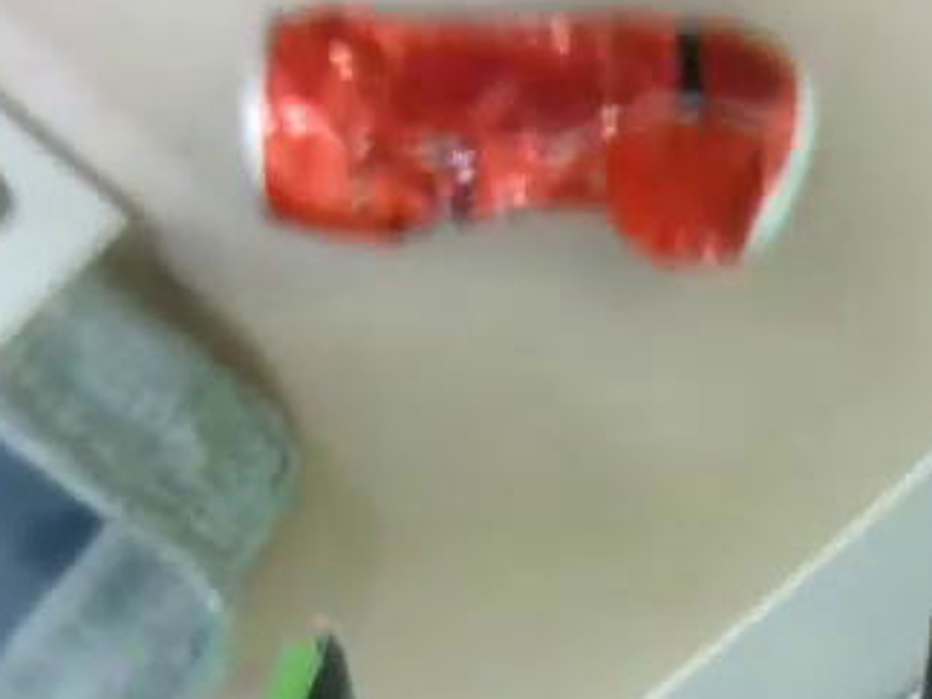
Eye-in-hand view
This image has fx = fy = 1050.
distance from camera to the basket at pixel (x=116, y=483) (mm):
207
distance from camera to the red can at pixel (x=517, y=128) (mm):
227
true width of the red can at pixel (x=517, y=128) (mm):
46
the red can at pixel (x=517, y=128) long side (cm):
12
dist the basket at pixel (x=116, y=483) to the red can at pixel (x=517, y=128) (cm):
12
